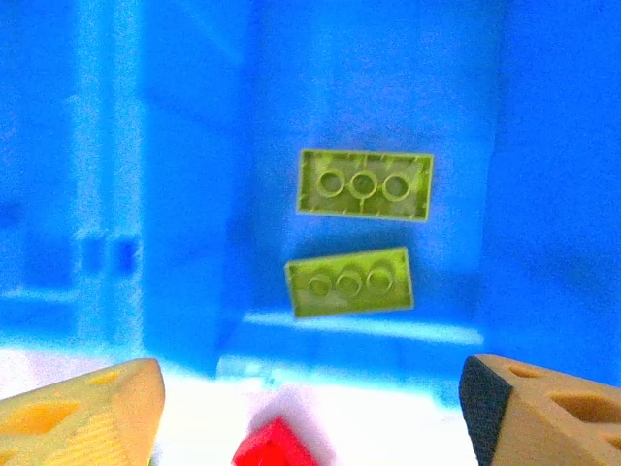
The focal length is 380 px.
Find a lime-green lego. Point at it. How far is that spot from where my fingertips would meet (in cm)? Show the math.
Where the fingertips would meet: at (312, 378), depth ≈ 9.3 cm
Lime-green lego: at (372, 184), depth ≈ 18.9 cm
Forward = object depth − fingertip depth = 18.9 − 9.3 = 9.6 cm
Right of the fingertips ≈ 3.1 cm
Down from the fingertips ≈ -5.9 cm
Total distance = √(forward² + right² + down²) = √(9.6² + 3.1² + (-5.9)²) = 11.7 cm
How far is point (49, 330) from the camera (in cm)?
19.1
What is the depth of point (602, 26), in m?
0.12
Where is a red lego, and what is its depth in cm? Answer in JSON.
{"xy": [273, 446], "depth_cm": 20.8}
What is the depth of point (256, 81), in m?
0.21
